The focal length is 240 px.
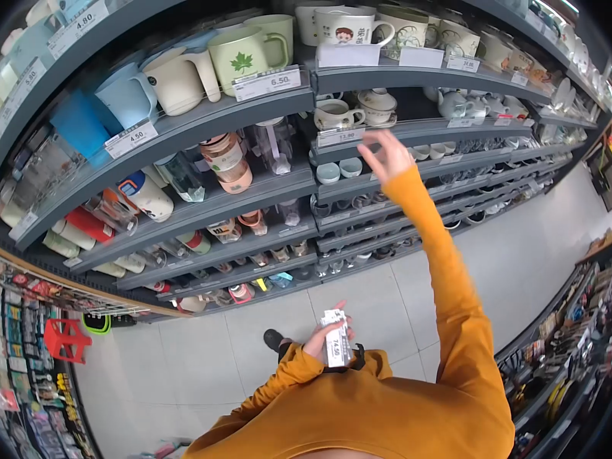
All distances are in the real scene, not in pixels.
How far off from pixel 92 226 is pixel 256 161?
1.802 ft

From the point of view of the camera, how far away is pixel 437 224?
0.331m

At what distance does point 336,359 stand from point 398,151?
39.7cm

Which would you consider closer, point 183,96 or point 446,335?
point 183,96

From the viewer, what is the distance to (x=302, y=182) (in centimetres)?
53.7

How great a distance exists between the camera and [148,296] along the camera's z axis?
3.193 ft

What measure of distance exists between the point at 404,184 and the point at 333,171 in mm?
306

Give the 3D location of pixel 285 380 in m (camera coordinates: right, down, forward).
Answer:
(-0.038, 0.293, 0.388)

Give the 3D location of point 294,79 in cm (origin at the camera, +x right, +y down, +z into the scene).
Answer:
(-1.5, -22.5, 29.9)

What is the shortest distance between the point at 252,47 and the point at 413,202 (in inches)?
12.86

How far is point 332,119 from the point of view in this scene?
0.427 meters

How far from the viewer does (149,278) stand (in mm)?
794

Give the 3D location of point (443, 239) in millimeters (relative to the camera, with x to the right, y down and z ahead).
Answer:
(218, 15, 325)

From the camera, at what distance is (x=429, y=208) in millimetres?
331

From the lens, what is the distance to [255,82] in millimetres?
290

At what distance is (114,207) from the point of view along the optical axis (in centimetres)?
47.6

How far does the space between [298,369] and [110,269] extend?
791mm

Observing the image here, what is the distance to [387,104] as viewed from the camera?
42.6 cm

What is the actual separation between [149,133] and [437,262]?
0.501m
